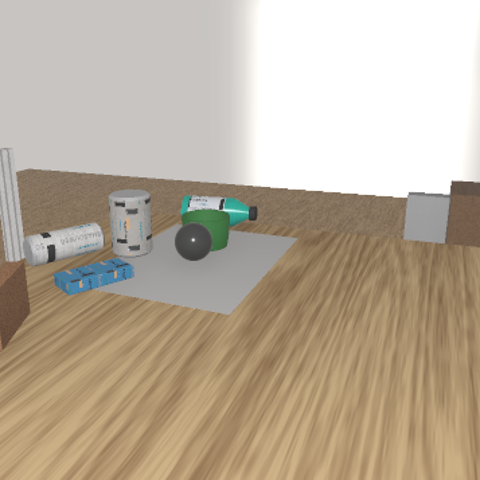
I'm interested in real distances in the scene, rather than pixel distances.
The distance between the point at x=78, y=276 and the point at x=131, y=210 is 6.4 inches.
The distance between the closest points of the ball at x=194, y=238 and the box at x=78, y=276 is 3.5 inches.
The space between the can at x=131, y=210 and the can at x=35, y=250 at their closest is 0.5 inches.
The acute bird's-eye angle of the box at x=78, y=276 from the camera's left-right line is 42 degrees.
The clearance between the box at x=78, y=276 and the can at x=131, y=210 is 1.9 inches.
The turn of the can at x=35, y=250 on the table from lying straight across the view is 42 degrees.
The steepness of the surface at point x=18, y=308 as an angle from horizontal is 90 degrees.
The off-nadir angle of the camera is 72 degrees.
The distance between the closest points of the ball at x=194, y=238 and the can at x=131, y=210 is 2.2 inches.
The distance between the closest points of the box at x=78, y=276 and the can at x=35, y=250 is 3.2 inches.
